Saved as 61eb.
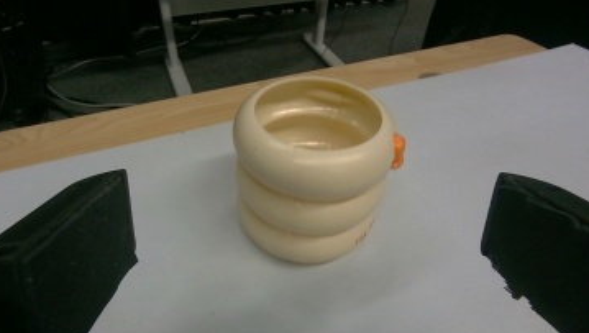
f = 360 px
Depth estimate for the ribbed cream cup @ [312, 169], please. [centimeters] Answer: 19.3 centimetres.
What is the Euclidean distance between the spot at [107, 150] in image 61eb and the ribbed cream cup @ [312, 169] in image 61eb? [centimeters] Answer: 23.0 centimetres.
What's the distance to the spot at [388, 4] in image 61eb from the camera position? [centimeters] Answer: 254.1 centimetres.
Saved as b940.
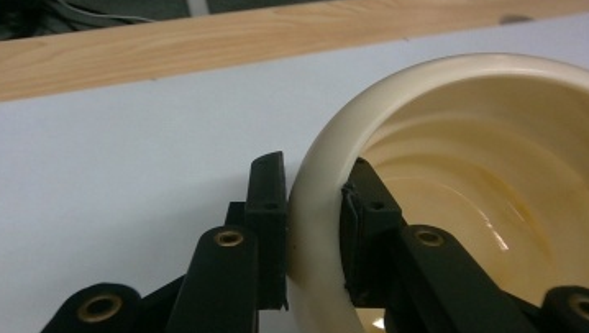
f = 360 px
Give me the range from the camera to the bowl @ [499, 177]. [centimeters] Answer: 17.4 centimetres.
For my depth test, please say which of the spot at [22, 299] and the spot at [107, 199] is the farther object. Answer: The spot at [107, 199].
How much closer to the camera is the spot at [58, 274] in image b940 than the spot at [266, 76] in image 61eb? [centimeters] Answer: 155.4 centimetres.
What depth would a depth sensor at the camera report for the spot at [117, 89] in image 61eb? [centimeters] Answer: 156.4 centimetres.
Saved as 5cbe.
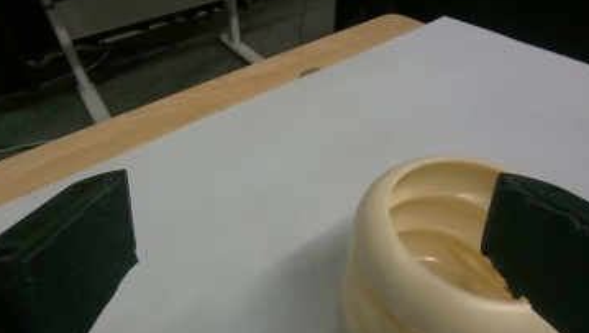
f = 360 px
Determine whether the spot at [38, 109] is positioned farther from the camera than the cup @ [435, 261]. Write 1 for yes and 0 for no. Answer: 1
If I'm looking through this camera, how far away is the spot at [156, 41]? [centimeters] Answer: 195.9 centimetres.
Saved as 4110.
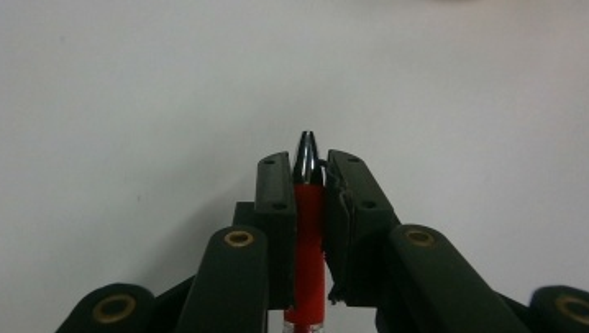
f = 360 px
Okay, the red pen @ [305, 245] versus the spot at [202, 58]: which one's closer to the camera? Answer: The red pen @ [305, 245].
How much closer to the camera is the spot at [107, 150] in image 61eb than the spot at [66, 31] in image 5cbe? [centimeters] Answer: 105.6 centimetres.
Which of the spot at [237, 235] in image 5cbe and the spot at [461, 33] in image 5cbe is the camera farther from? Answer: The spot at [461, 33] in image 5cbe.
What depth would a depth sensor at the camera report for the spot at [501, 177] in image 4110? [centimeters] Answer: 16.9 centimetres.
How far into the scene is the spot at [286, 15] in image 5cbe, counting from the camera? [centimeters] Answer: 221.9 centimetres.
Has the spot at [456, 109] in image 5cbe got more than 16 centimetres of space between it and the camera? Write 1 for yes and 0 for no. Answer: 1
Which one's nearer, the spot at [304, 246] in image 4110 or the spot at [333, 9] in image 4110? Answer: The spot at [304, 246] in image 4110.
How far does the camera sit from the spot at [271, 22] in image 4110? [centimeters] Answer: 19.2 centimetres.
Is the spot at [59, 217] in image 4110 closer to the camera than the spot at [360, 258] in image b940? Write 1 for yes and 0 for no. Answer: 0
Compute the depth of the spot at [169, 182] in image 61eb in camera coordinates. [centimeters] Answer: 30.2 centimetres.
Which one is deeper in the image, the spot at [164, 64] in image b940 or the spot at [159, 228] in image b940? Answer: The spot at [164, 64] in image b940.
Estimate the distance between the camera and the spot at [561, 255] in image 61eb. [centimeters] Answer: 7.1 centimetres.
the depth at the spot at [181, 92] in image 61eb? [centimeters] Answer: 152.0 centimetres.
